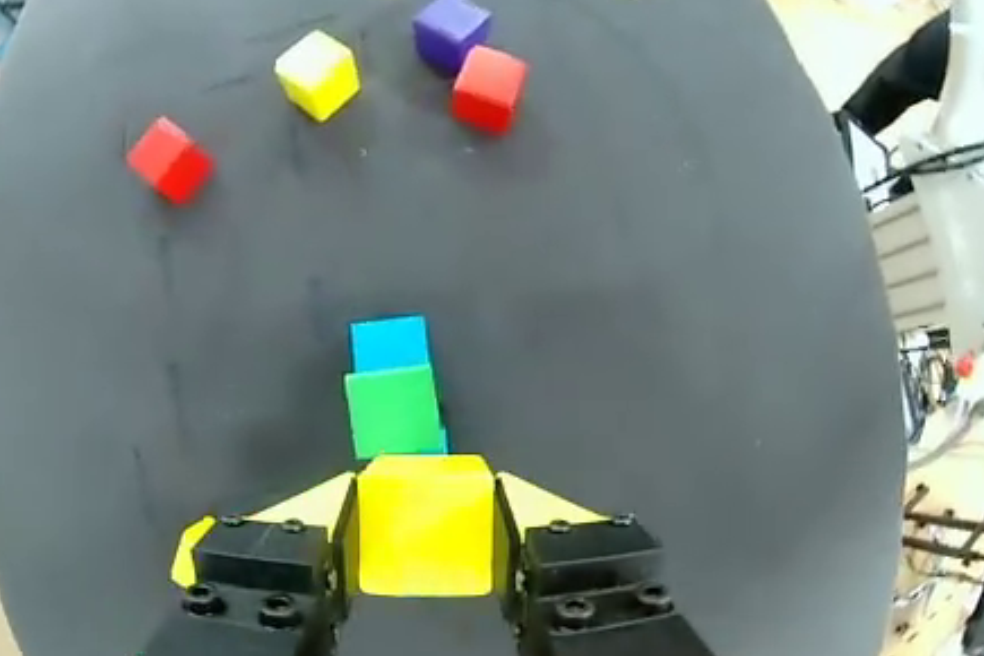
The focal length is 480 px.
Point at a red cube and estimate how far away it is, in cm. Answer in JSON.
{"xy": [489, 80], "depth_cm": 21.6}
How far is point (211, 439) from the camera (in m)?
0.216
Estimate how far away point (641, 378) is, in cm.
21.8
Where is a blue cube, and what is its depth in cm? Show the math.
Location: (385, 344)
Opposite edges: (353, 347), (425, 339)
Size in pixels = sqrt((425 - 353)**2 + (347 - 339)**2) = 72 px
True size ~ 3.0 cm
Depth = focal length * true size / size in pixels = 480 * 3.0 / 72 = 20.0 cm
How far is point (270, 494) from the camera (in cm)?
21.1
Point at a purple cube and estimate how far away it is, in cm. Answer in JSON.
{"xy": [451, 28], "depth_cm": 22.2}
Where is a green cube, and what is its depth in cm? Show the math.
Location: (390, 401)
Opposite edges: (351, 418), (438, 407)
Size in pixels = sqrt((438 - 351)**2 + (418 - 407)**2) = 88 px
True size ~ 3.0 cm
Depth = focal length * true size / size in pixels = 480 * 3.0 / 88 = 16.4 cm
